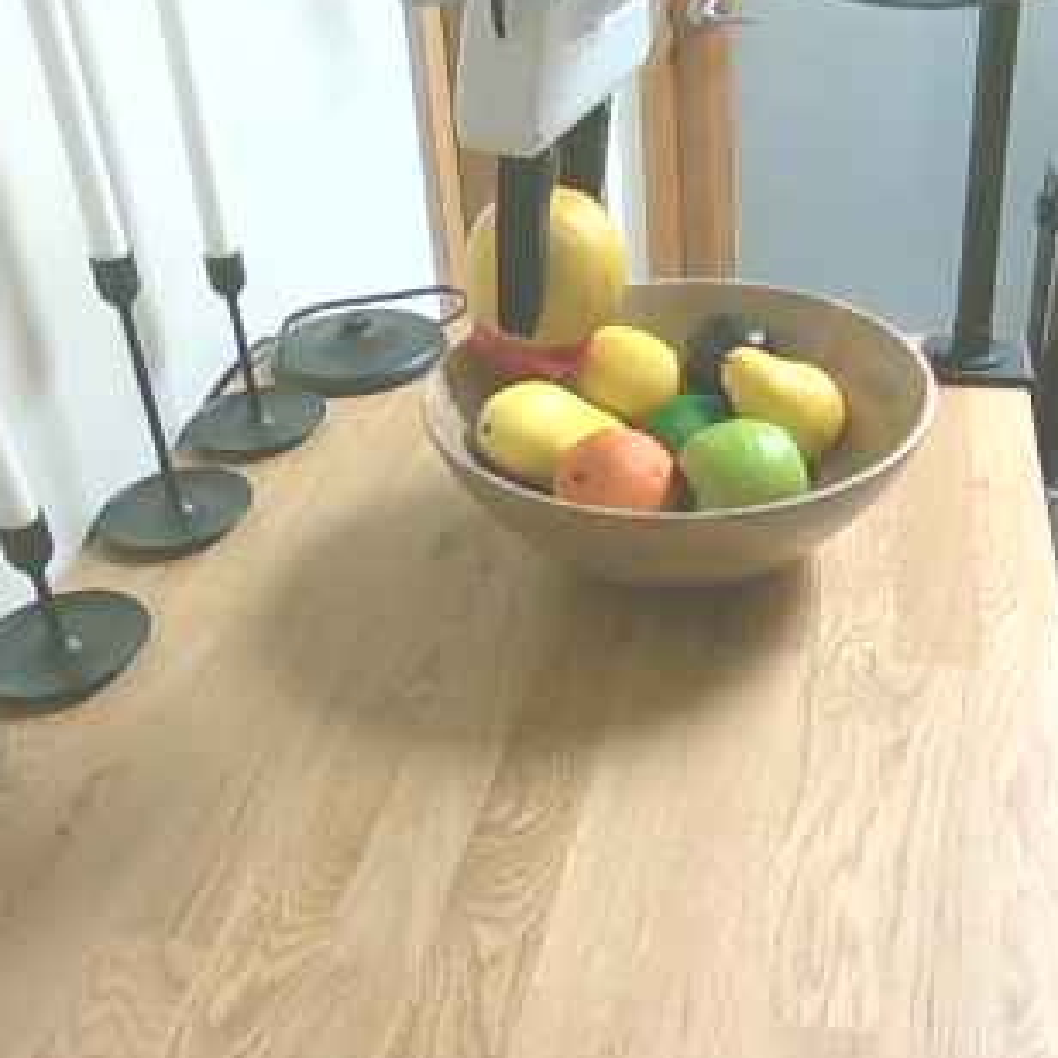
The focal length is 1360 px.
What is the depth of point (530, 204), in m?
0.61
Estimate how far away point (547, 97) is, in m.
0.55
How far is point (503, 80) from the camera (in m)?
0.54
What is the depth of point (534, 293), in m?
0.64
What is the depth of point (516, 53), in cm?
53.3
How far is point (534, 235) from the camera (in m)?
0.62
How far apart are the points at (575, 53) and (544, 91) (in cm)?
4.2
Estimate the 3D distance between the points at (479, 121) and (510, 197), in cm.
6.8
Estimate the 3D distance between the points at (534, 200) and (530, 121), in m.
0.07
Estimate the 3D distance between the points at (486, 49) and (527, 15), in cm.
2.1
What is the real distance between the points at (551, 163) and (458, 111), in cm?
6.6
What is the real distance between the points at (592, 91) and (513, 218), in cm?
6.8
